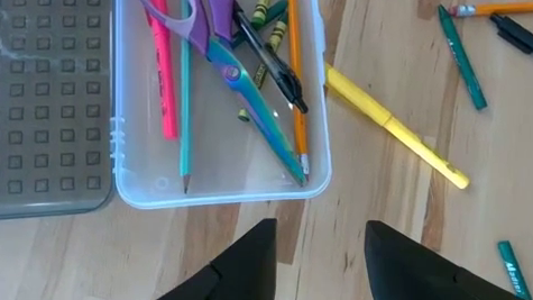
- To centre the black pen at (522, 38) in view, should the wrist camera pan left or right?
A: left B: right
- B
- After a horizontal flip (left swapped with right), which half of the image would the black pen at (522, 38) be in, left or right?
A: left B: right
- A
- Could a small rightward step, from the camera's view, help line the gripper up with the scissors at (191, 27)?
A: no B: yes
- A
